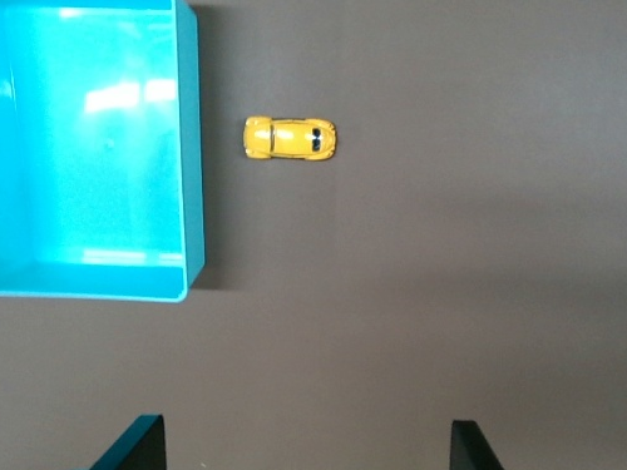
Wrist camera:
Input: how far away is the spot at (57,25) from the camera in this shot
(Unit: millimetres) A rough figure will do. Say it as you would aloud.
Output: Five hundred eighty millimetres
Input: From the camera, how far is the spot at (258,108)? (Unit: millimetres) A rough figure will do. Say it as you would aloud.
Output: Five hundred eighty-four millimetres
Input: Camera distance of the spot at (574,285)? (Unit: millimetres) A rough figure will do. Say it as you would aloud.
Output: Five hundred ninety-five millimetres
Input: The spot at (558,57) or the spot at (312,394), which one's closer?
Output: The spot at (558,57)
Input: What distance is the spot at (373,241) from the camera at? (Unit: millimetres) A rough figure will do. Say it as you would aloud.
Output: Six hundred three millimetres
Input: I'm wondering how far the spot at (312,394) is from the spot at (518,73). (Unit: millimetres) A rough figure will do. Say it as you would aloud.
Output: Four hundred seventy-five millimetres
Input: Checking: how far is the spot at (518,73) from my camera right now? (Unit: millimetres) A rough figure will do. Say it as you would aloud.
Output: Five hundred fifty-four millimetres
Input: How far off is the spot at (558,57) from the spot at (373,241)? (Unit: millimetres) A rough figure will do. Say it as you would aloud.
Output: Two hundred ninety-nine millimetres
